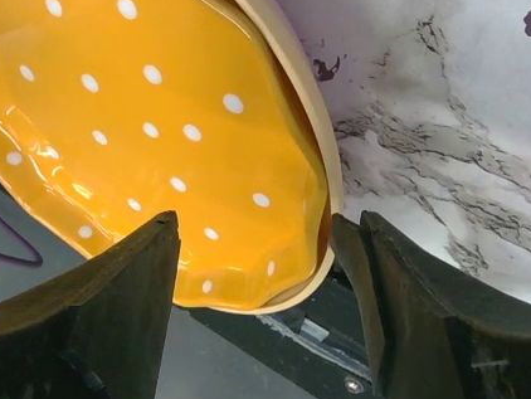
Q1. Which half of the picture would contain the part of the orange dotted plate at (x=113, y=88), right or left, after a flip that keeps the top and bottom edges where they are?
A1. right

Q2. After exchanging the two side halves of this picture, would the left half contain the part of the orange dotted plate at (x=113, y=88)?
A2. no

